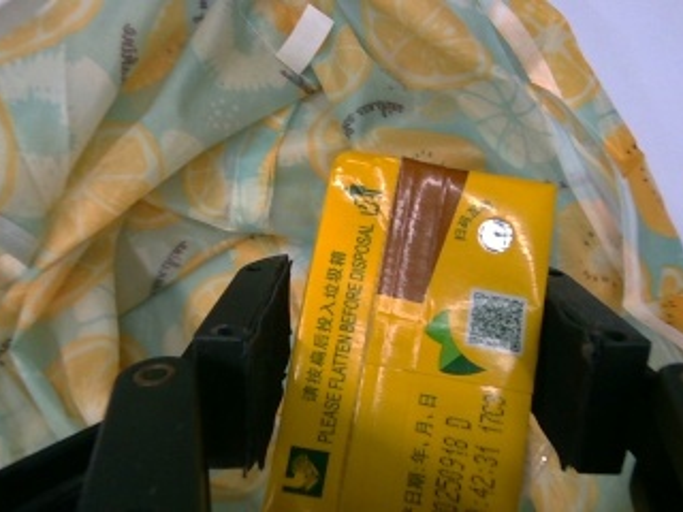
What's the distance from my viewpoint to the cloth at 114,182?
13.4 centimetres.
How far apart are the carton at 434,353 and the cloth at 114,182 in real space, point to point?
About 10.7 centimetres, straight-line.
Depth to point 376,404, please.
It's 6.1 centimetres away.
Checking: how far is point 376,404 from point 607,466?
Around 4.1 centimetres, point to point.
Can you tell if the carton at 434,353 is more than 16 centimetres away from the camera?
no
Given point 545,94 and point 607,466, return the one closer to the camera.
That's point 607,466.
